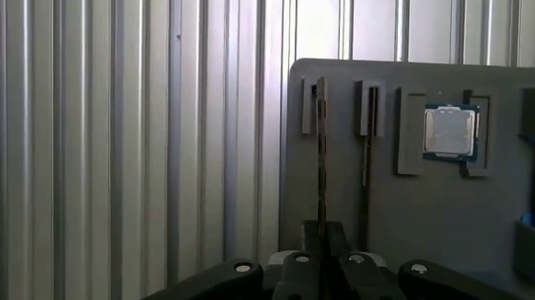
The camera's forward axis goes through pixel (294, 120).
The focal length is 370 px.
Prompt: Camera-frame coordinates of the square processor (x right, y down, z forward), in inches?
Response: 4.0, 0.2, 9.4

